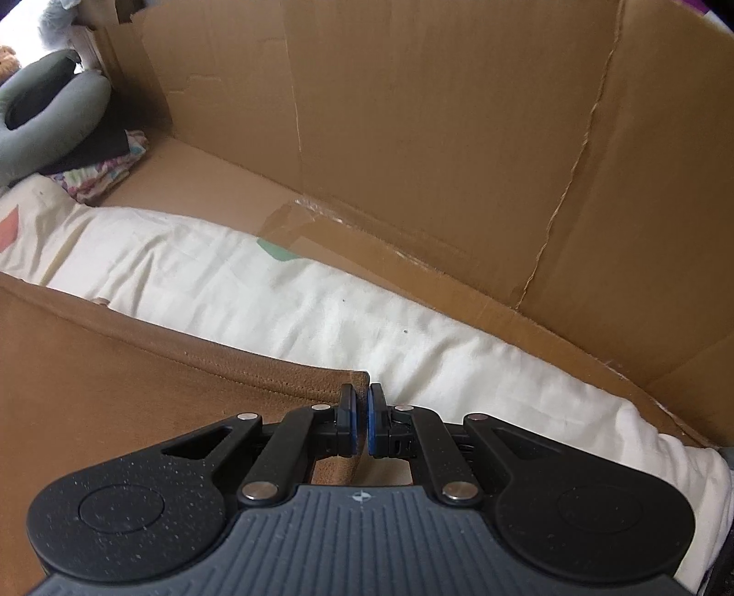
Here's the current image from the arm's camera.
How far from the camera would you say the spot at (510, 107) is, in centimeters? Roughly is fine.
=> About 13 cm
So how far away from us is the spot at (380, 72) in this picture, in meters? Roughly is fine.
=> About 0.16 m
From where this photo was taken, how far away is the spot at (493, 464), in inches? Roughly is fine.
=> About 3 in
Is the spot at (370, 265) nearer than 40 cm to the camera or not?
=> Yes
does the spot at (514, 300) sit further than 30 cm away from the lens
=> No
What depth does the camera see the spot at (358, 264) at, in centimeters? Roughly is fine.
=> About 26 cm
